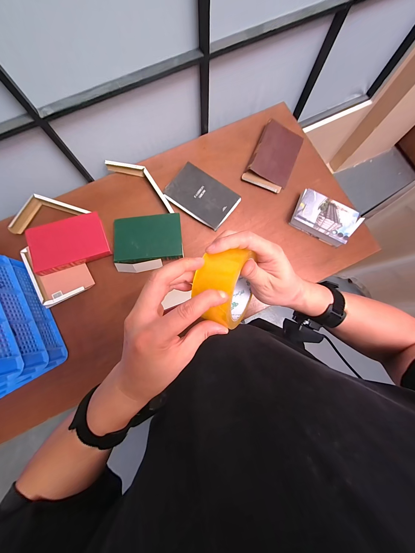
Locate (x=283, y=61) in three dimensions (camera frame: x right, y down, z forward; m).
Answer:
(0.333, -0.941, 0.929)

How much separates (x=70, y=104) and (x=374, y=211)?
142.7cm

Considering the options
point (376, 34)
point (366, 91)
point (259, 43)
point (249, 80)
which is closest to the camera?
point (259, 43)

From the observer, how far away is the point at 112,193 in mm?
991

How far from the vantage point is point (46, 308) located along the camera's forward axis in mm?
845

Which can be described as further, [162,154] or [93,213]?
[162,154]

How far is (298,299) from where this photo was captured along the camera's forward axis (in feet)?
0.955

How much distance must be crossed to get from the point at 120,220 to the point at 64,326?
18.88 inches

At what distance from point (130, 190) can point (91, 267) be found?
0.396 metres

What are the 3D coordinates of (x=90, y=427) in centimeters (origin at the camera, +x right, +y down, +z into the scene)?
(-13.8, 17.8, 25.0)

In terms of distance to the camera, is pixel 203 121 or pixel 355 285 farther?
pixel 355 285

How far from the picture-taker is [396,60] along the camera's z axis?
1.260m

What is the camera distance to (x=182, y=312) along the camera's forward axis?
0.654ft

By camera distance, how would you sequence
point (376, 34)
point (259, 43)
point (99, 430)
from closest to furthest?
1. point (99, 430)
2. point (259, 43)
3. point (376, 34)

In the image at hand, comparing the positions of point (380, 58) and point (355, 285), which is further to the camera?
point (355, 285)

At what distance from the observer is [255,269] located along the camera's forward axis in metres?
0.247

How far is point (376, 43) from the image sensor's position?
1.244m

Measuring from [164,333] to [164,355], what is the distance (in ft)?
0.088

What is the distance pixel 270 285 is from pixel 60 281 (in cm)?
88.4

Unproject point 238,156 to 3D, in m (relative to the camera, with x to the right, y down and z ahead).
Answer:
(0.138, -0.542, 0.957)

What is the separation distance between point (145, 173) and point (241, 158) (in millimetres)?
429

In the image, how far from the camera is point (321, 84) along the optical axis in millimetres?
1582

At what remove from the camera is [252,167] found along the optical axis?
91.8 cm
